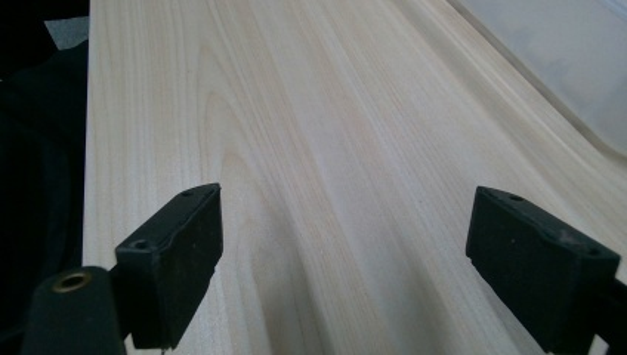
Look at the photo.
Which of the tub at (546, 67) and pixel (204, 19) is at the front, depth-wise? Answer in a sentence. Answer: The tub at (546, 67) is the nearer one.
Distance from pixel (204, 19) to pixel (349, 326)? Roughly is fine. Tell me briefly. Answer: Around 20 cm, point to point.
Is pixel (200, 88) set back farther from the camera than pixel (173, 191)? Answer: Yep
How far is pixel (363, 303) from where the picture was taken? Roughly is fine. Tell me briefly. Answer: Maybe 12 cm.
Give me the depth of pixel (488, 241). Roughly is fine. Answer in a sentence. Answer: I'd say 9 cm.
